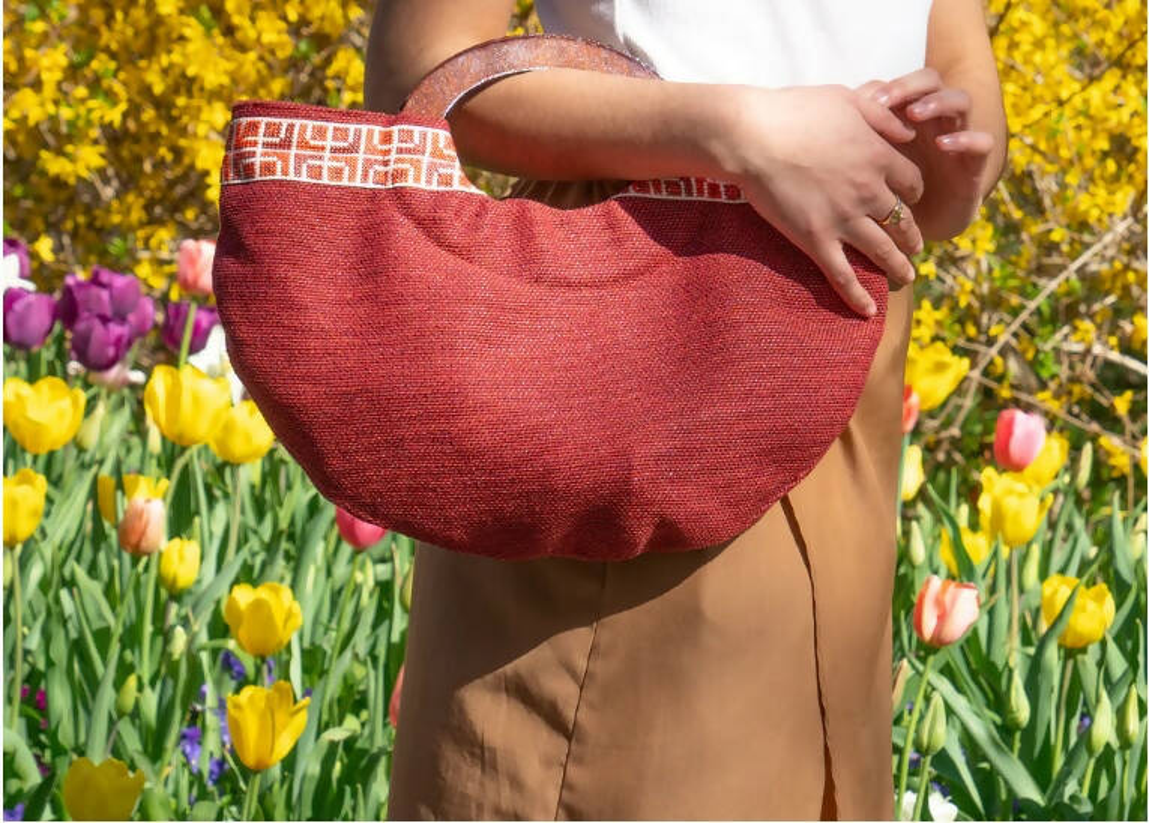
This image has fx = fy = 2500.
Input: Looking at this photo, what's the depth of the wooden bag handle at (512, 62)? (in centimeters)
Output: The z-distance from the camera to the wooden bag handle at (512, 62) is 150.2 cm.
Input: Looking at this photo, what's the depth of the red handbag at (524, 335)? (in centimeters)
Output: The z-distance from the camera to the red handbag at (524, 335) is 145.1 cm.
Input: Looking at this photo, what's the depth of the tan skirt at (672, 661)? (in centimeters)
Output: The z-distance from the camera to the tan skirt at (672, 661) is 151.1 cm.
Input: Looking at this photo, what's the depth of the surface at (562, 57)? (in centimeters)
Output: The z-distance from the camera to the surface at (562, 57) is 150.5 cm.
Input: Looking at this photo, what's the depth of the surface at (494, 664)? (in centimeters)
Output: The z-distance from the camera to the surface at (494, 664) is 153.4 cm.
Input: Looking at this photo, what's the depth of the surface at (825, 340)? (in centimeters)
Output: The z-distance from the camera to the surface at (825, 340) is 148.8 cm.
